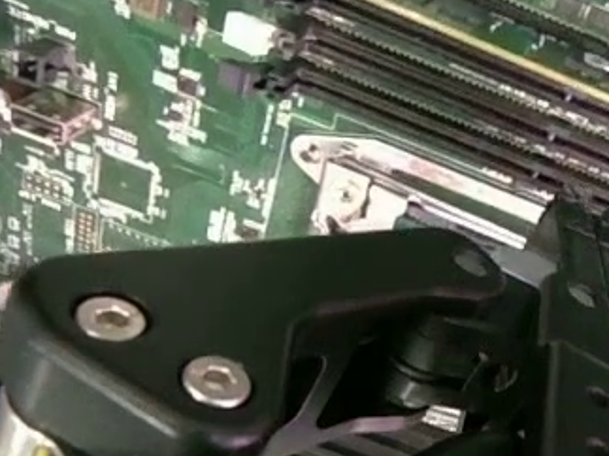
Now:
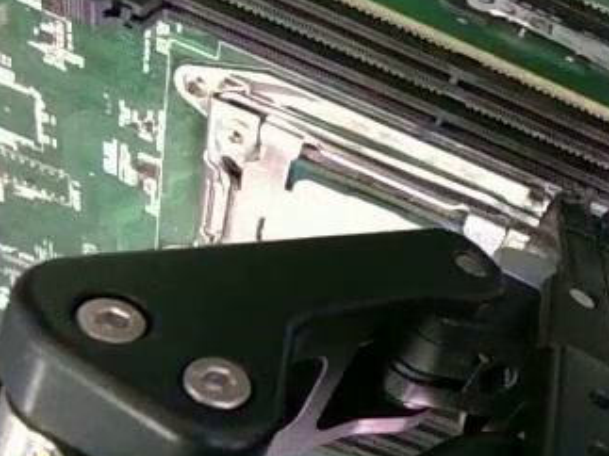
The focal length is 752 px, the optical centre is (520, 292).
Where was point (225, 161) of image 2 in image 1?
[329, 221]
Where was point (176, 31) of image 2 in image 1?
[297, 105]
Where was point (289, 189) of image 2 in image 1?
hidden
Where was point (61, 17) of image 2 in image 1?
[192, 97]
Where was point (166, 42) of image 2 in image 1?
[287, 116]
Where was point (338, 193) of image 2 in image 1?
hidden
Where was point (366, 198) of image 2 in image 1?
hidden
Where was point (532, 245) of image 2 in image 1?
out of view
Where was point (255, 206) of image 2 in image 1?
hidden
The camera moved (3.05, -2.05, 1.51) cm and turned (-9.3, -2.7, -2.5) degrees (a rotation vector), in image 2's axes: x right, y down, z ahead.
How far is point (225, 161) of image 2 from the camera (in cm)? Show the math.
In image 1: (329, 221)
Lens distortion: small
With the camera's turn undone = (329, 221) rotated by (9.3, 2.7, 2.5) degrees = (367, 89)
Shift in x = 367 - 225 = 142 px
Pixels from centre = 367 - 520 = -153 px
Depth = (focal length * move right - pixels from centre * move ahead) / shift = (752 * 3.05 - (-153) * 1.51) / 142 = (2293.6 - (-231.03)) / 142 = 2524.63 / 142 = 17.8 cm
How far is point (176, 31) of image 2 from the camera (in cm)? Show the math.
In image 1: (297, 105)
Lens distortion: small
With the camera's turn undone = (297, 105) rotated by (9.3, 2.7, 2.5) degrees = (335, -37)
Shift in x = 335 - 176 = 159 px
Pixels from centre = 335 - 520 = -185 px
Depth = (focal length * move right - pixels from centre * move ahead) / shift = (752 * 3.05 - (-185) * 1.51) / 159 = (2293.6 - (-279.35)) / 159 = 2572.95 / 159 = 16.2 cm
